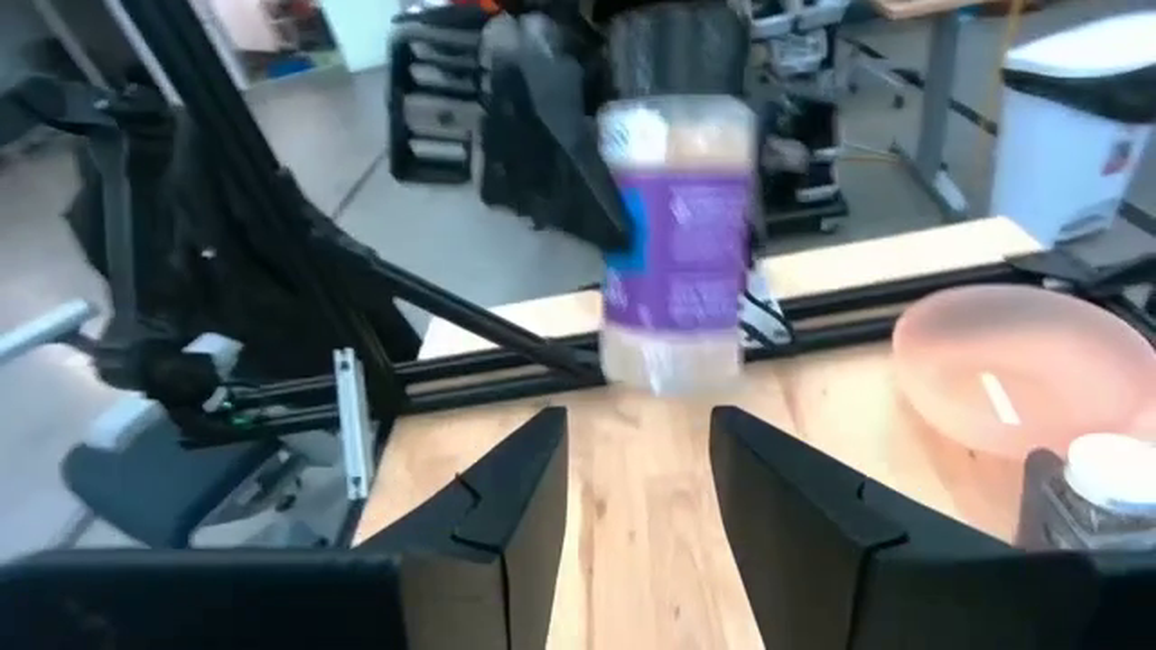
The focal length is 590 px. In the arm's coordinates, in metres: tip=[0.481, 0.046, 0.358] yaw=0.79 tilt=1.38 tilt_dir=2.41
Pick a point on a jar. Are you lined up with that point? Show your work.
Jar: at (672, 235)
Going straight down, the gripper lands: below the image
Offset right in the image ~ 0.018 m
Offset up in the image ~ 0.078 m
Image right, in the arm's axes = (cos(yaw), sin(yaw)) = (cos(0.79), sin(0.79)) = (0.704, 0.710)
Image up, in the arm's axes = (-sin(yaw), cos(yaw)) = (-0.710, 0.704)
Move = offset right * image right + offset up * image up = 0.018 * (0.704, 0.710) + 0.078 * (-0.710, 0.704) = (-0.043, 0.068) m
New position = tip + move = (0.481, 0.046) + (-0.043, 0.068) = (0.438, 0.114) m
Distance to move = sqrt((-0.043)**2 + 0.068**2) = 0.080 m
Lined up (within 0.02 m)? 0.080 >= 0.02, so no
